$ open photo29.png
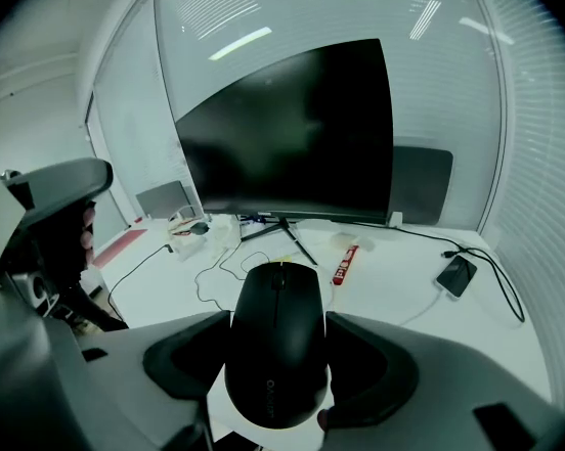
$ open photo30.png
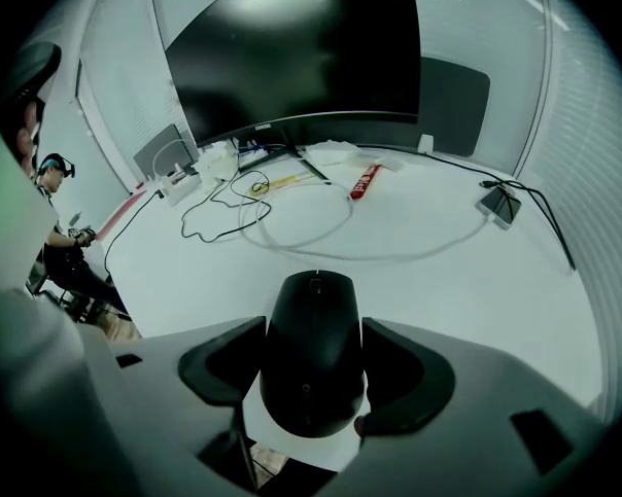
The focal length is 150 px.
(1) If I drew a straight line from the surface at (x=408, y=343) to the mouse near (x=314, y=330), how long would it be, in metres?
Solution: around 0.055 m
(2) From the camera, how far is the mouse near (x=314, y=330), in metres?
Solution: around 0.094 m
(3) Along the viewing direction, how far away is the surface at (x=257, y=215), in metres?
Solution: around 0.252 m
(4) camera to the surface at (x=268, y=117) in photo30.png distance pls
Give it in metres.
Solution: around 0.261 m
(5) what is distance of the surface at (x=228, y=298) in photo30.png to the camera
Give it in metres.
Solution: around 0.163 m
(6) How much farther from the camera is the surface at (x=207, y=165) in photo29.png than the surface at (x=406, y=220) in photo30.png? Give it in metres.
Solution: 0.261 m
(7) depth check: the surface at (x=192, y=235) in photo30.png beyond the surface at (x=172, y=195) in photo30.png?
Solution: no
